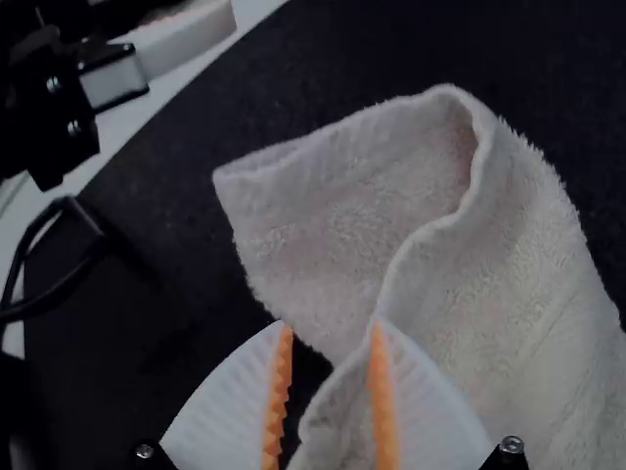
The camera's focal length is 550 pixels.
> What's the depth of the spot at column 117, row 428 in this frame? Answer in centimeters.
Approx. 28.8 centimeters.
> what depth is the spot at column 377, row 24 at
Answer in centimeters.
Approx. 30.6 centimeters.
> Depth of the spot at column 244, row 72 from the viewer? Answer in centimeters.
Approx. 36.5 centimeters.
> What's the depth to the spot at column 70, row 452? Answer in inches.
Approx. 12.1 inches.
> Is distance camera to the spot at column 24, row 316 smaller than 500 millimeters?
Yes.
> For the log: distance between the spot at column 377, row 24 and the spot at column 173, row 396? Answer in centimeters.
Approx. 24.6 centimeters.
